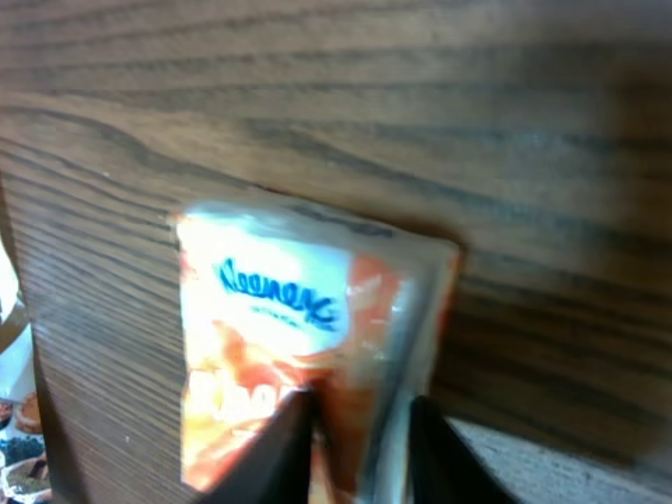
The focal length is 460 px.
In camera coordinates, point (520, 321) has a depth of 8.5 centimeters.
The scene depth at point (136, 177) is 12.9 centimeters.
Measured in 3D, the distance from point (268, 202) to point (520, 321) is 6.1 centimeters.
Point (480, 165) has a depth from the camera of 8.1 centimeters.
The camera sees point (48, 241) at a depth of 16.1 centimeters.
Point (605, 184) lies at roughly 7.2 centimeters from the camera.
Looking through the camera, point (268, 202) is about 10.8 centimeters away.
